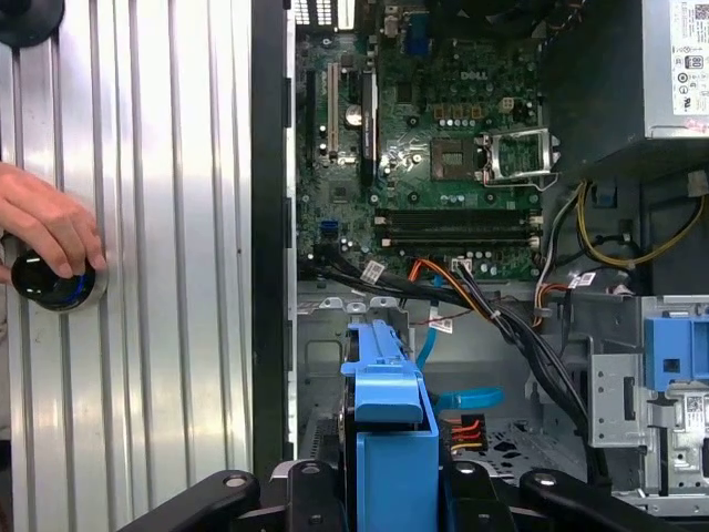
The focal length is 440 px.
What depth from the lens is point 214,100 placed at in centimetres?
44.7

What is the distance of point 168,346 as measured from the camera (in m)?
0.440

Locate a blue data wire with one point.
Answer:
(471,397)

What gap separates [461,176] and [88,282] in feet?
1.224

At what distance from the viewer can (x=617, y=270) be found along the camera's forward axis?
430 millimetres

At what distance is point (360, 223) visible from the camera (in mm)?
424

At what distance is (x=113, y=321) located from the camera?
439 mm

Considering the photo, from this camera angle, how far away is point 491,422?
44.1 cm

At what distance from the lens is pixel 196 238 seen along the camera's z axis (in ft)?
1.452

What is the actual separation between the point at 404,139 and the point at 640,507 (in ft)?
1.132

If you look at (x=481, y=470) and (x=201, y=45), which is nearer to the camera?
(x=481, y=470)

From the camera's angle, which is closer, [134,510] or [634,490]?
[634,490]

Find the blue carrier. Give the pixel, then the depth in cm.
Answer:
(389, 420), 11.3 cm

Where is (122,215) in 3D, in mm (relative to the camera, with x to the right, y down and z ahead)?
(-232, -56, 442)

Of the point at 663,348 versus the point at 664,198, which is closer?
the point at 663,348

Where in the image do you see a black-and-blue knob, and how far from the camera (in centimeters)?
[44,284], 39.0 centimeters

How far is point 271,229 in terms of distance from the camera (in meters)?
0.268

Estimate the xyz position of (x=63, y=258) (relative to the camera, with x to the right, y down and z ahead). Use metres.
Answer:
(-0.250, -0.010, 0.378)

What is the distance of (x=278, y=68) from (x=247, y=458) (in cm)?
36.3

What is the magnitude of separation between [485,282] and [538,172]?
0.114m
